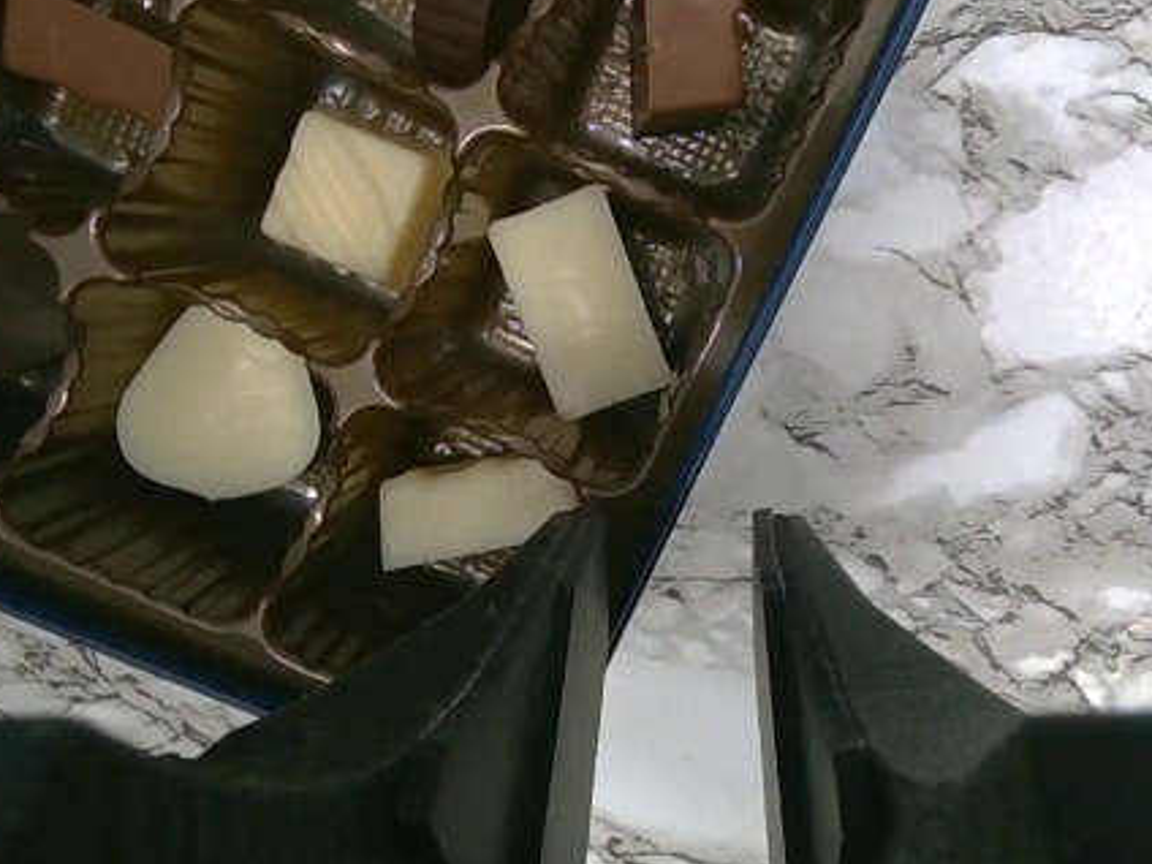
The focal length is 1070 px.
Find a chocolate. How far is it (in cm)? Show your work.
Position in the image: (686, 25)
Edge pixels: (634, 54), (743, 54)
Apparent size = 743 - 634 = 109 px
True size ≈ 1.6 cm
Distance = focal length × true size / apparent size = 1070 × 1.6 / 109 = 15.7 cm
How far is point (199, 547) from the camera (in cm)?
17.0
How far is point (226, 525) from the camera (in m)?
0.178
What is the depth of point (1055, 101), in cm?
19.9
